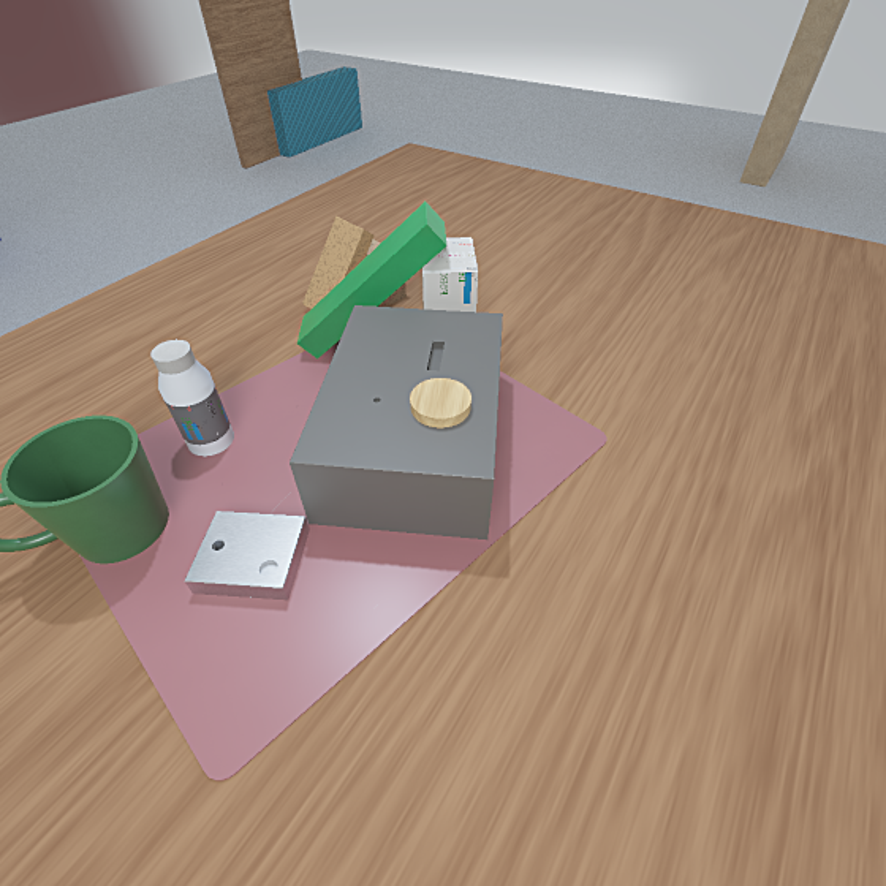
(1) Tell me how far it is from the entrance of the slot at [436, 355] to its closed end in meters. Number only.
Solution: 0.008
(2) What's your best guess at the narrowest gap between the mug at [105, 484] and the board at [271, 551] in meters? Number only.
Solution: 0.044
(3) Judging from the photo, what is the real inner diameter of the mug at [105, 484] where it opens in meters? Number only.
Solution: 0.081
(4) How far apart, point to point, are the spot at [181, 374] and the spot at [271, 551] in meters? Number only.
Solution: 0.166
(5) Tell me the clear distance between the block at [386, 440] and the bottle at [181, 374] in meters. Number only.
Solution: 0.099
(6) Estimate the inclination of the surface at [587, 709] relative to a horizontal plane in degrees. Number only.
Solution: 0
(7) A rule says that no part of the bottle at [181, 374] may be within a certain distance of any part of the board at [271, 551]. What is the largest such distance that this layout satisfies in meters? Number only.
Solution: 0.084
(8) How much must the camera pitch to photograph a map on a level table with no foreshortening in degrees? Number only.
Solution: 44
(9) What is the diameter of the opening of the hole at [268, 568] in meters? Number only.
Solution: 0.014
